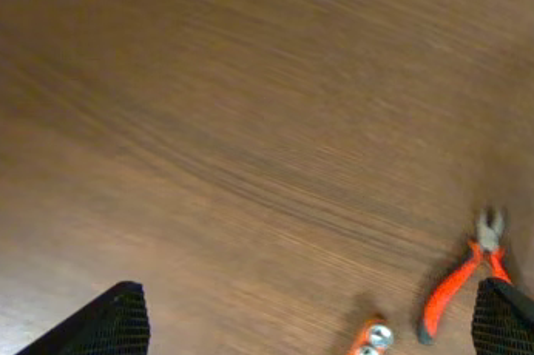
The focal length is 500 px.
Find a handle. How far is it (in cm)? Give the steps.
Position in the image: (452, 283)
Edge pixels: (419, 339), (475, 243)
Span in the image = √((475 - 419)² + (339 - 243)²) = 111 px
True span ≈ 8.2 cm
Distance from the camera = focal length · true span / span in the image = 500 · 8.2 / 111 = 36.9 cm
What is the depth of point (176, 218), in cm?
39.4
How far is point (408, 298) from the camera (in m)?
0.378
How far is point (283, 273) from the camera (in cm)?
38.4
